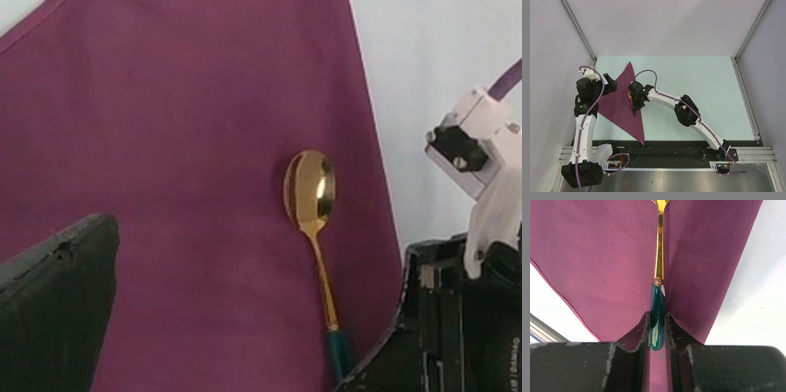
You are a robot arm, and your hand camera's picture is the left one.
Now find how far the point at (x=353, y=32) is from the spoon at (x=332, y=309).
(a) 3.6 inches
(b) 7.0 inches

b

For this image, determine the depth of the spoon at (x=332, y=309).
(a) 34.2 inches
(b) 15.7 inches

b

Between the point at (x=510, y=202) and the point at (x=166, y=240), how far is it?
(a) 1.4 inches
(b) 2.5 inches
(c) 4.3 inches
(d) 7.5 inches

d

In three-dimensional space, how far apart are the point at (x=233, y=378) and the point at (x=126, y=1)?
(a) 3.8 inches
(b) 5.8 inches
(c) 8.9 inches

c

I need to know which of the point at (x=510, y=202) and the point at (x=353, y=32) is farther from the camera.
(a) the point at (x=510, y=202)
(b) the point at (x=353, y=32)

b

